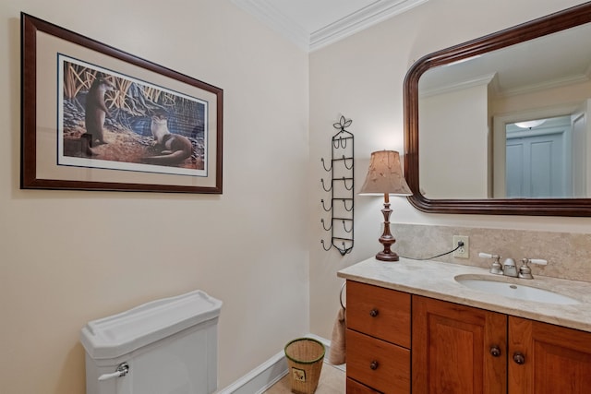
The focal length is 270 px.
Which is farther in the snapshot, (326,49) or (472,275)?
(326,49)

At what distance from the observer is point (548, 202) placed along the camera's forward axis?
1302mm

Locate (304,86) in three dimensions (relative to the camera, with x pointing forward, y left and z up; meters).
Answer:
(2.20, -0.07, 0.90)

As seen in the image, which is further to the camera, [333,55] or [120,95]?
[333,55]

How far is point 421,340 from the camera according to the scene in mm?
1135

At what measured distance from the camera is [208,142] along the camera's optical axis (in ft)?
4.93

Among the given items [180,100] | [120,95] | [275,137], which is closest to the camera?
[120,95]

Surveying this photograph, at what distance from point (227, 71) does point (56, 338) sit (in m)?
1.50

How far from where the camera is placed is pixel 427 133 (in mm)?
1661

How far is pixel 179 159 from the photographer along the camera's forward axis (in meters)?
1.37

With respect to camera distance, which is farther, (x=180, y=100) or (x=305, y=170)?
(x=305, y=170)

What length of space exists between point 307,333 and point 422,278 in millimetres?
1305

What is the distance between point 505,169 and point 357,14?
1381mm

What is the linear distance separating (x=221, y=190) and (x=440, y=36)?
5.22ft

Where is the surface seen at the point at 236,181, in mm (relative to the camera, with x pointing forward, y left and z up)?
(1678, 363, 97)

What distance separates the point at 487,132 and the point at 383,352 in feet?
4.15

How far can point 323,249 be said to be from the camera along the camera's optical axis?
215 centimetres

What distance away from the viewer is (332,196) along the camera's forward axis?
2102 mm

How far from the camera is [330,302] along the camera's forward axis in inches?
83.0

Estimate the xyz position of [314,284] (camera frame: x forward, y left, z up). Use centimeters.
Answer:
(221, -15, -71)

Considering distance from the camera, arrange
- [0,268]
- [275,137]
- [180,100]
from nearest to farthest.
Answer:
[0,268]
[180,100]
[275,137]

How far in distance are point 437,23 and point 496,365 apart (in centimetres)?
178

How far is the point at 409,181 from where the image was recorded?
1703mm
